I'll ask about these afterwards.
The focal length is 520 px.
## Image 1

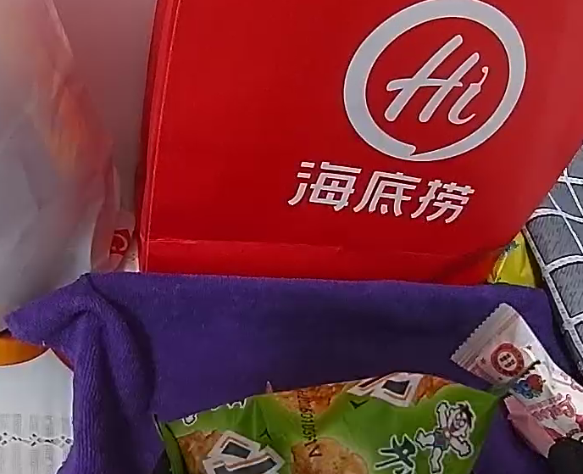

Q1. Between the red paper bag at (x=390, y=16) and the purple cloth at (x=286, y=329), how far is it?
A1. ~16.5 centimetres

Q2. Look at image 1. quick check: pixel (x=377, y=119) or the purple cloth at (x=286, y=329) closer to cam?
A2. Pixel (x=377, y=119)

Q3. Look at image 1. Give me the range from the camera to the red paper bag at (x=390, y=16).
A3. ~18.5 centimetres

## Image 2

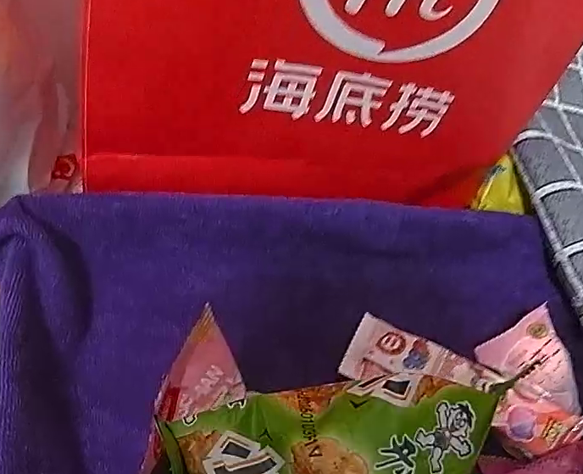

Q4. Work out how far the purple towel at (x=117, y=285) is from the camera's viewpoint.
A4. ~22.1 centimetres

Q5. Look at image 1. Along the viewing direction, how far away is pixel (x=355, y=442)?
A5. ~9.2 centimetres

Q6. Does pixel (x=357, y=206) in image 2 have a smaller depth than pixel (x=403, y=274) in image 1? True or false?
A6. True

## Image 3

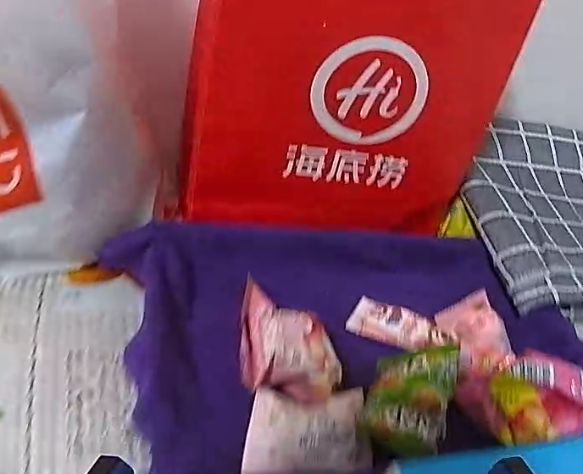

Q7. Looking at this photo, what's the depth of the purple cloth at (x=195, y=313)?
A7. ~35.7 centimetres

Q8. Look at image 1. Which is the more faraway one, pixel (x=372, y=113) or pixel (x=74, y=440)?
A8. Pixel (x=372, y=113)

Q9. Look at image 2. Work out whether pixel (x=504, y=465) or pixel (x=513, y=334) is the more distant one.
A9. Pixel (x=513, y=334)

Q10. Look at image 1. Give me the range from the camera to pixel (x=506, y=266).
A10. ~34.1 centimetres

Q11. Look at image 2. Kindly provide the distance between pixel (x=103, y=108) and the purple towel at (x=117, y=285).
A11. ~7.7 centimetres

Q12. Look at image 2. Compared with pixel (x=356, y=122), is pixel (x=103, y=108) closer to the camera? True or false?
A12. True

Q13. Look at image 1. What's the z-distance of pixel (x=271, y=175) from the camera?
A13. ~23.4 centimetres

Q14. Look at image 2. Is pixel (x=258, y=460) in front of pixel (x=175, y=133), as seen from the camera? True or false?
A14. True

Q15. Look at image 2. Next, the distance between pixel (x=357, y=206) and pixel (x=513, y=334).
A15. ~10.4 centimetres

